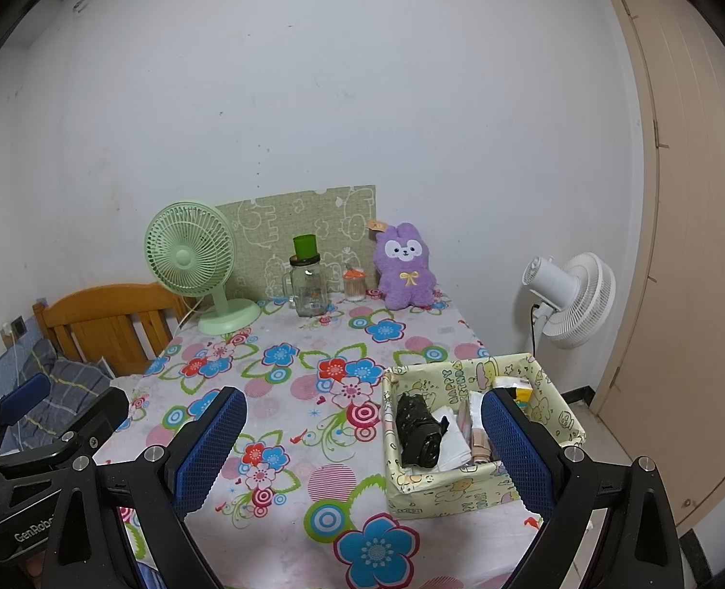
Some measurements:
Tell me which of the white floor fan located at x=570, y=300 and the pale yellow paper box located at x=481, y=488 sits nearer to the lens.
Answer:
the pale yellow paper box
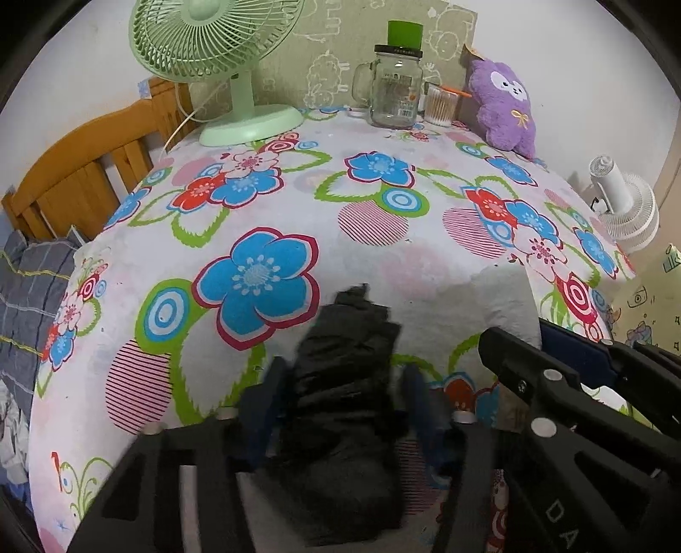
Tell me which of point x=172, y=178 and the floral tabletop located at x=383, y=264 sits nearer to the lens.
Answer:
the floral tabletop located at x=383, y=264
